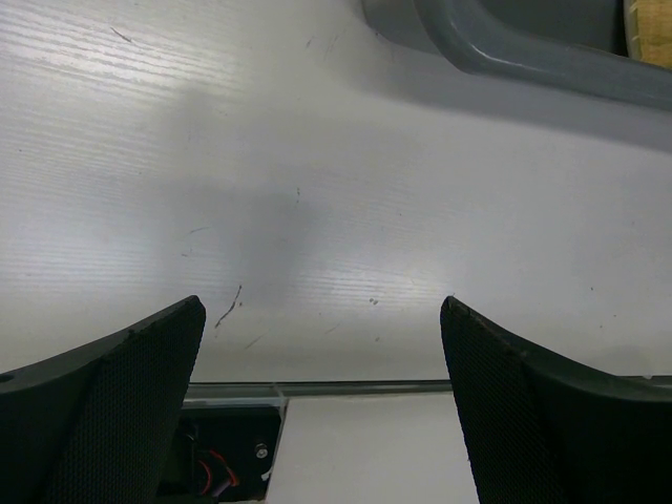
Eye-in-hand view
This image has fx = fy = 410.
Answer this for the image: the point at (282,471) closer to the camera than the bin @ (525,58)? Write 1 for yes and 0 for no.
0
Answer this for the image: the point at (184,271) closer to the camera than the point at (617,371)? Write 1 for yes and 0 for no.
1
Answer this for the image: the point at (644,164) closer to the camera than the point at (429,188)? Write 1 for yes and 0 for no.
0
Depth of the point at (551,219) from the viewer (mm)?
Roughly 401 millimeters
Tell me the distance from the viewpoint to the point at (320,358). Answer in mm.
Roughly 369 millimeters
